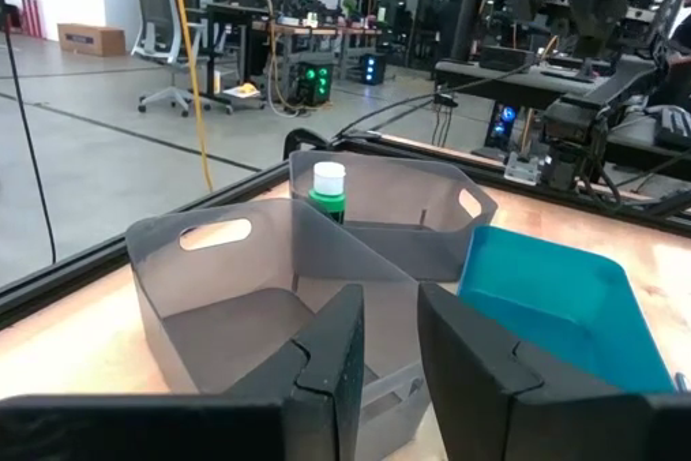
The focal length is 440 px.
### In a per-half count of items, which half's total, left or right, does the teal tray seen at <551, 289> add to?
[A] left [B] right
B

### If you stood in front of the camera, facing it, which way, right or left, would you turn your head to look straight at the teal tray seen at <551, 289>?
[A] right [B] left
B

